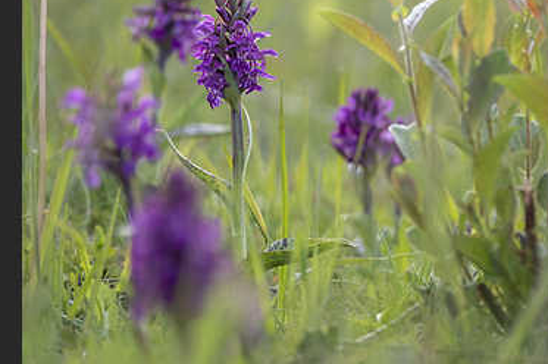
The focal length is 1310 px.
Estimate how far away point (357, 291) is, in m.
0.760
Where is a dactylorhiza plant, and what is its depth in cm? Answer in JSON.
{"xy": [231, 69], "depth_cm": 73.5}
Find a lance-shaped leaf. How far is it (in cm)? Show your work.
Location: (221, 187)
Edges: (160, 131), (268, 234)
Span in the image = √((268 - 160)² + (234 - 131)²) = 149 px
Physical span ≈ 8.6 cm
Distance from the camera = focal length × physical span / span in the image = 1310 × 8.6 / 149 = 75.6 cm
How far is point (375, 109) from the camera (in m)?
0.912
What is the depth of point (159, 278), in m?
0.552
